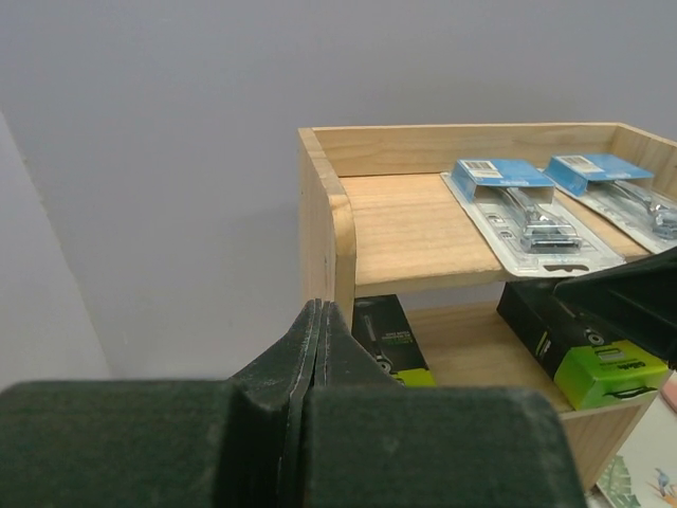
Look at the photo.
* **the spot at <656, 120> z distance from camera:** 23 in
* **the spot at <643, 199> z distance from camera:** 16 in
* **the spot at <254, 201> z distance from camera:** 23 in
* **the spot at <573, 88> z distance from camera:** 21 in
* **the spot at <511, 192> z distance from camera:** 16 in
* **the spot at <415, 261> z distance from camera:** 13 in
